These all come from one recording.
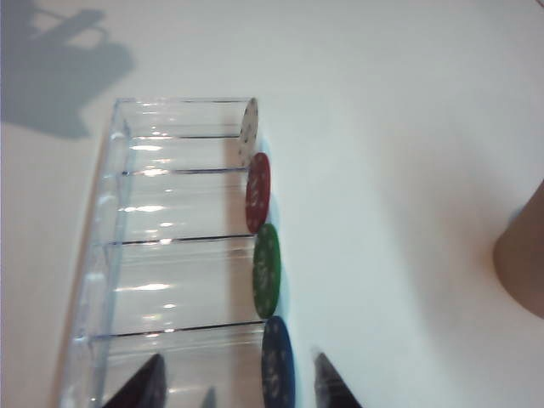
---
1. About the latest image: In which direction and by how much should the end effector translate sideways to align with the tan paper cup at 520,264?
11.8 cm to the right
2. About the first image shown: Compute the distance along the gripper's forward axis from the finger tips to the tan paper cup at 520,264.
approx. 7.6 cm
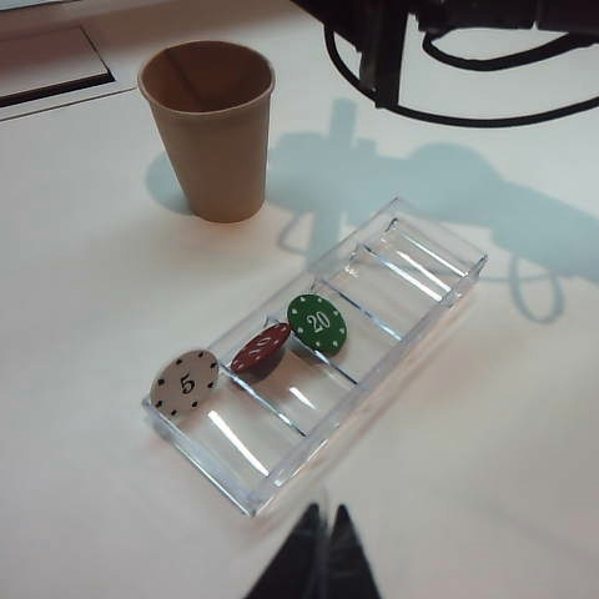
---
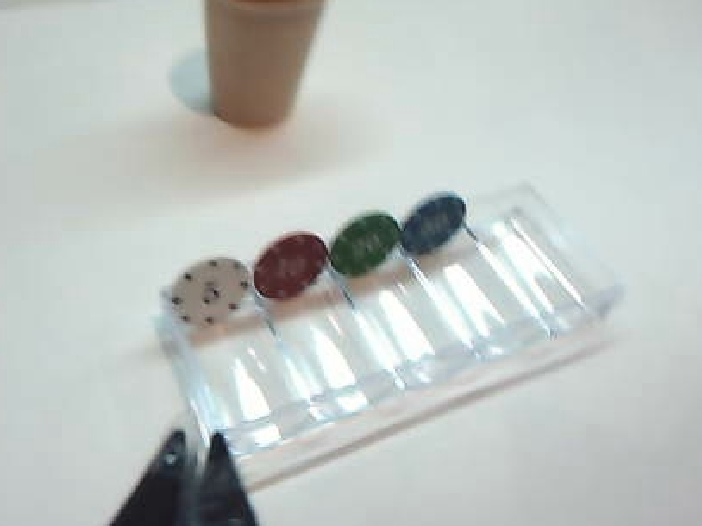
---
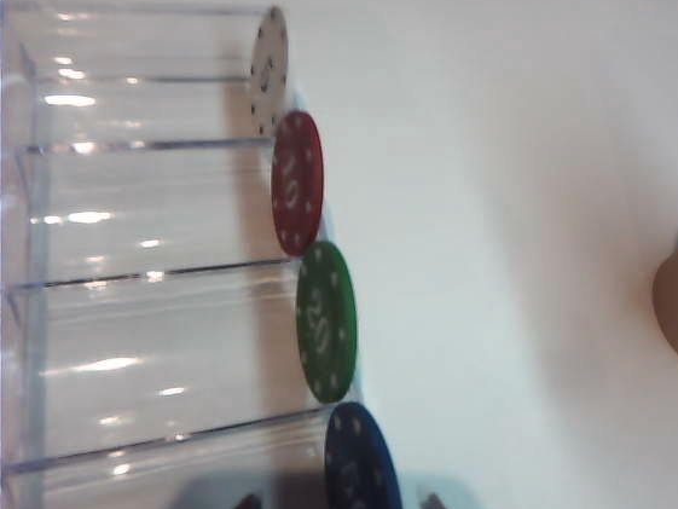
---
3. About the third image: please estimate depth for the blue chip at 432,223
approx. 39.1 cm
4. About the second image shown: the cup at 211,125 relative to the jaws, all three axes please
8.5 cm to the left, 1.3 cm up, 25.3 cm forward
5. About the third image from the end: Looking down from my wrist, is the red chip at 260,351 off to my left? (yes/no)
yes
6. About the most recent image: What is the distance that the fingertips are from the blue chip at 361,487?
approx. 1.2 cm
